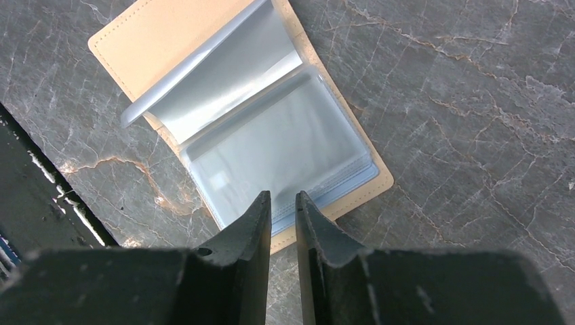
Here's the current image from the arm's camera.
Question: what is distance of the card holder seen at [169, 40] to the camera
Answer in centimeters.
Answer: 16.6 cm

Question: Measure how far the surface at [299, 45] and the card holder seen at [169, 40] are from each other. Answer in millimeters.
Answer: 74 mm

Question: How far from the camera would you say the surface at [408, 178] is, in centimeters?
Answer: 16.5 cm

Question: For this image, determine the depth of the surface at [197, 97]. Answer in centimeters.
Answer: 17.5 cm

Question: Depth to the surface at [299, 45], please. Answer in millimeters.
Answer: 169 mm

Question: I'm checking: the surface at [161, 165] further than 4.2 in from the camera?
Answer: yes

